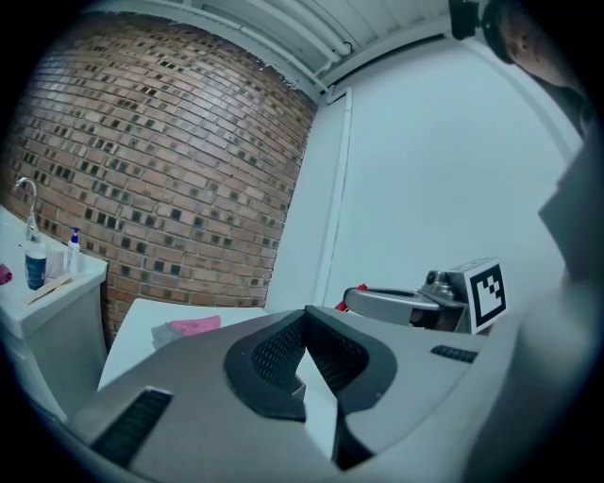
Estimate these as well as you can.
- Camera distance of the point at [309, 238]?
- 69.5 cm
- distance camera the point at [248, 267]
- 75.3 cm
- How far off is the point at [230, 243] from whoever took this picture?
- 68.5 cm
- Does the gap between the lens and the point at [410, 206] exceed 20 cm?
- yes
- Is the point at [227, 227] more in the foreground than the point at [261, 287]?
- yes
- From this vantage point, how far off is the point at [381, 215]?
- 45.8 cm
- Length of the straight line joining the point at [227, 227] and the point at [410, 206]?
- 78.0 cm
